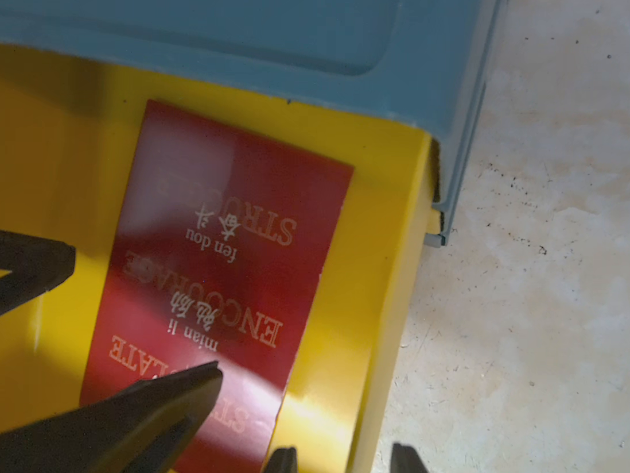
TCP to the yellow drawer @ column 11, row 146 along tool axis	97 mm.
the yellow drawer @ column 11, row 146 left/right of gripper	Left.
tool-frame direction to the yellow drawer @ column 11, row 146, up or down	Up.
